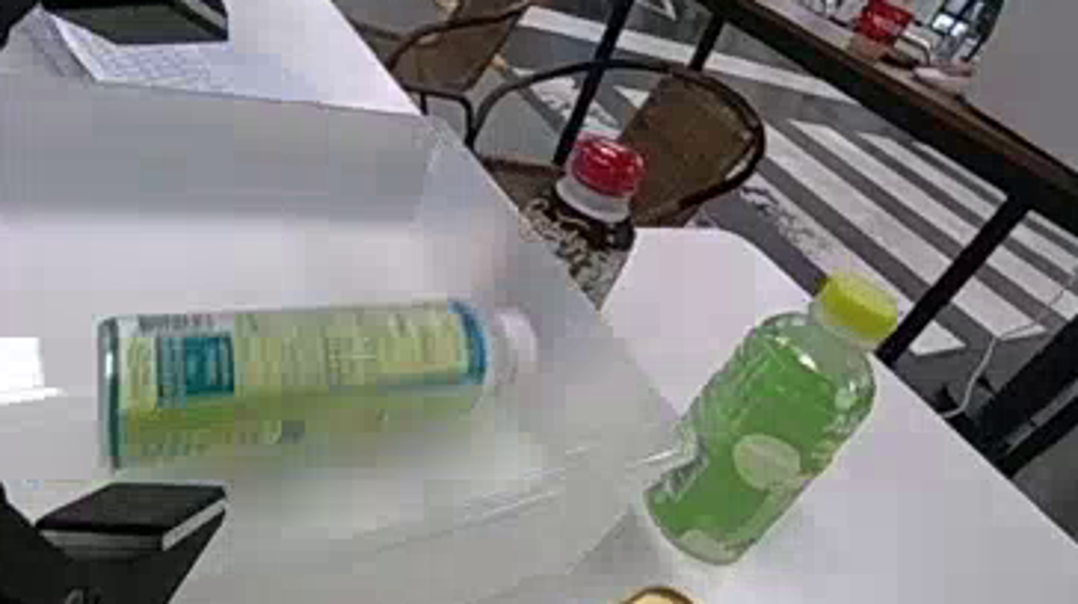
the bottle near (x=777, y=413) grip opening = 6 centimeters
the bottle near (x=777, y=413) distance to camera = 27 centimeters
